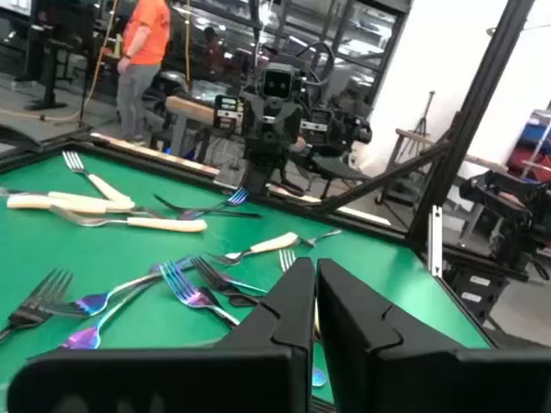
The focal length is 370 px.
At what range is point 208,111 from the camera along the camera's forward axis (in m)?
2.01

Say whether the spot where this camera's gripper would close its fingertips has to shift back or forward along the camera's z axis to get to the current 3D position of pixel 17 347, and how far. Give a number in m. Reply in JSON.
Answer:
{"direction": "forward", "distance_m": 0.169}

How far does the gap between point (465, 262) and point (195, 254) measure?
0.60m

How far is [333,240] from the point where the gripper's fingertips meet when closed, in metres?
0.59

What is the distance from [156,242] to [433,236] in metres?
0.53

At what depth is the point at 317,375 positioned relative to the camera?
1.102 feet

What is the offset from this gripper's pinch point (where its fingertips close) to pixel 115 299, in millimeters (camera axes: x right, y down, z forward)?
(-166, 70, 250)

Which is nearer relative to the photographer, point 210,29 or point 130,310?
point 130,310

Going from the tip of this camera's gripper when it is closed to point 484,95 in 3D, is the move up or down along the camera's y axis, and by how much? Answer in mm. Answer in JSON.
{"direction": "up", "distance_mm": 226}

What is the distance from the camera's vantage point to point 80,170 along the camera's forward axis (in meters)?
0.62

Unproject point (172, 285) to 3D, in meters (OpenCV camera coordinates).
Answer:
(-0.111, 0.085, 0.402)

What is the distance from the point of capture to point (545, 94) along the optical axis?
407.3 cm

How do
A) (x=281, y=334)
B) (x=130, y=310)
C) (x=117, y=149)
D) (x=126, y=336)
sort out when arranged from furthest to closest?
(x=117, y=149)
(x=130, y=310)
(x=126, y=336)
(x=281, y=334)

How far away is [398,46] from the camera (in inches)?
179.79

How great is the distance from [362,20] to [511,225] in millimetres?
4440

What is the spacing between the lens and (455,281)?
2.623 feet

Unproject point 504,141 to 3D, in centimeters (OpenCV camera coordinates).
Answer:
(266.6, -75.5, 426.3)

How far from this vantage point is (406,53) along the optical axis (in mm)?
4592

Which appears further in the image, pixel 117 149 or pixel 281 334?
pixel 117 149

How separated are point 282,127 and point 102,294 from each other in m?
0.34

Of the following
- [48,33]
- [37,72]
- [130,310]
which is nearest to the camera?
[130,310]

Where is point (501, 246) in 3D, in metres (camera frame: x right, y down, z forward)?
(0.508, 0.089, 0.823)

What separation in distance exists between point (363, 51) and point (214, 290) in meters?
4.81

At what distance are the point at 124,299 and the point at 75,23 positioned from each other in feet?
14.40

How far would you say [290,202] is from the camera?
76.3cm

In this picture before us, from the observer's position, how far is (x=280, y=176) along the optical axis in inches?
30.19
